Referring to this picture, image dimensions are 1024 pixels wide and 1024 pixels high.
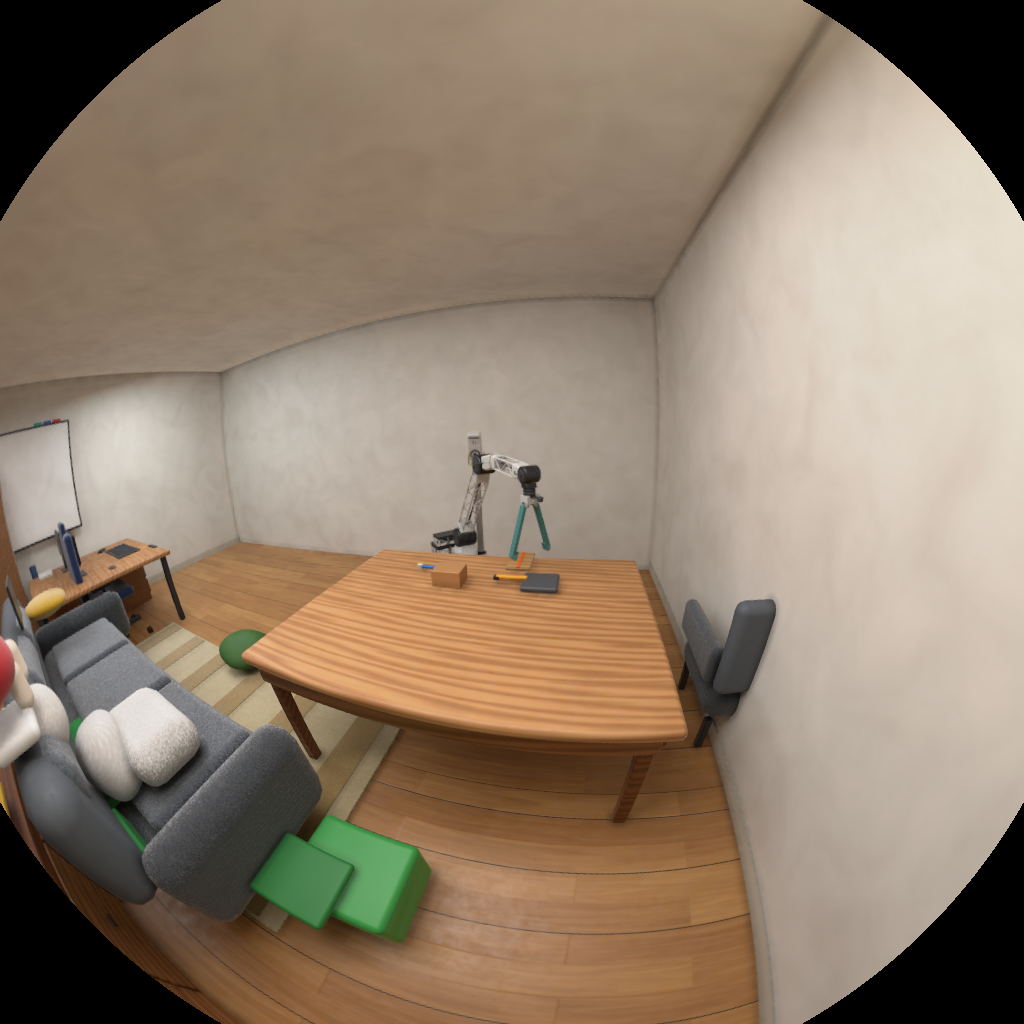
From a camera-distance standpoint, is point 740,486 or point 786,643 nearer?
point 786,643

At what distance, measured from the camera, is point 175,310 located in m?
1.64

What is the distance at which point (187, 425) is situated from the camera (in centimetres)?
356.4

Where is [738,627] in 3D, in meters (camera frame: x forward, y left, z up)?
(1.134, -0.880, -0.449)

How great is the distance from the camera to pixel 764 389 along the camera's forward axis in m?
1.17

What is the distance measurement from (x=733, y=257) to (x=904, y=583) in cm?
159.5

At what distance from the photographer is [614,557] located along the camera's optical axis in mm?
3668

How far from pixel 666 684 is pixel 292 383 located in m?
4.98

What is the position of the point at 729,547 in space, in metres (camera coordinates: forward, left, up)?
(1.602, -1.131, -0.185)

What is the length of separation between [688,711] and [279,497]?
5.29 m

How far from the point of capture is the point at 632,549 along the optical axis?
360.9 centimetres

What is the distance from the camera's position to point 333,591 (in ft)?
5.66

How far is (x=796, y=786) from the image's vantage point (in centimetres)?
64.0

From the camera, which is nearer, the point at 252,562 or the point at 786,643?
the point at 786,643

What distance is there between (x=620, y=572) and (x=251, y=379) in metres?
5.38

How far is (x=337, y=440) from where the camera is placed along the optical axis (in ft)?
12.87

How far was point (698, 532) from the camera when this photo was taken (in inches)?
83.23

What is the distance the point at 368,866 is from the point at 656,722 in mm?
1068

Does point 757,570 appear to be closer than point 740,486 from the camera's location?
Yes

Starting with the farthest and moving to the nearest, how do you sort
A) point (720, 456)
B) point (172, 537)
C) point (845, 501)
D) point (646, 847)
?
point (172, 537), point (720, 456), point (646, 847), point (845, 501)

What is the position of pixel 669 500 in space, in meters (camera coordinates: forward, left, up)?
(2.899, -1.379, 0.101)

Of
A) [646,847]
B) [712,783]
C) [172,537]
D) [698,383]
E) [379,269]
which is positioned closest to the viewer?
[646,847]

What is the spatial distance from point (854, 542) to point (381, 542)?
4346 mm
